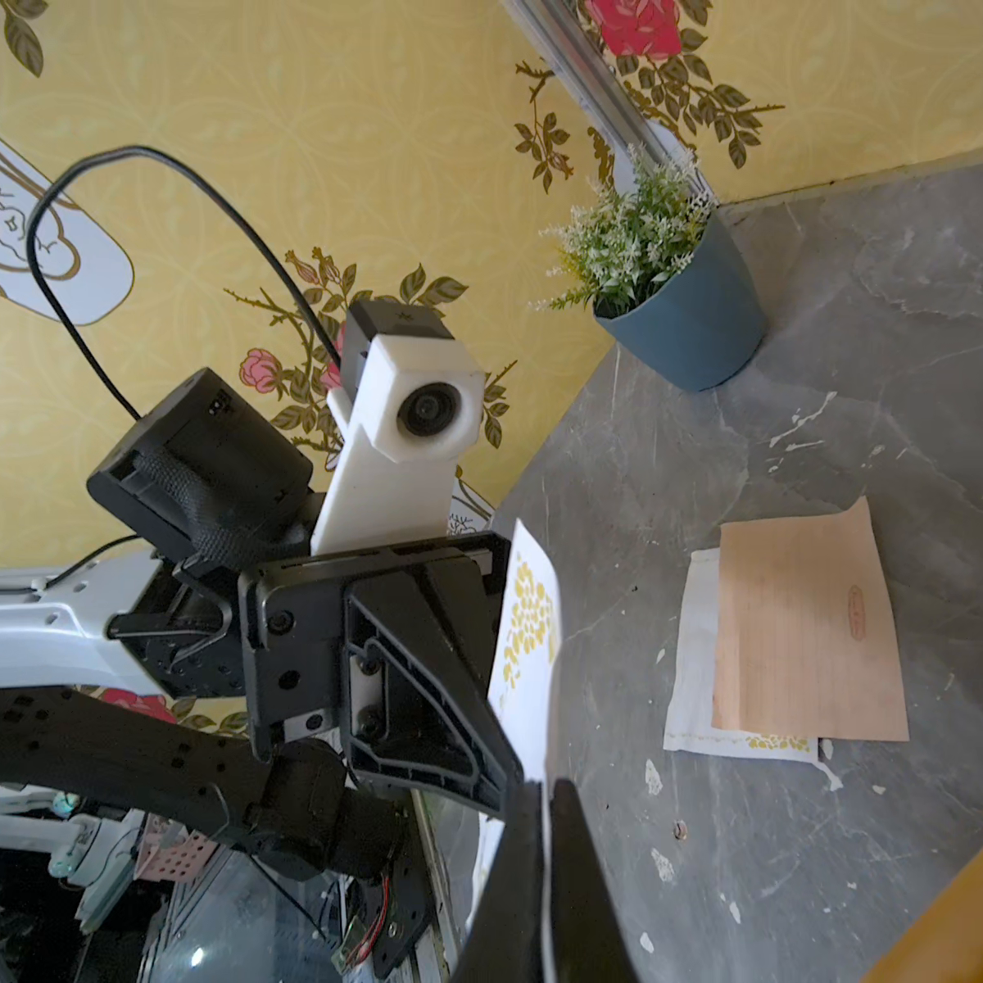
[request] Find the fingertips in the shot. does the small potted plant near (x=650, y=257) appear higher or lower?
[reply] higher
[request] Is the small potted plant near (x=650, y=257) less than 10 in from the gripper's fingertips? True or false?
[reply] false
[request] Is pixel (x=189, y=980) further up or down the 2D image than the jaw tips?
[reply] down
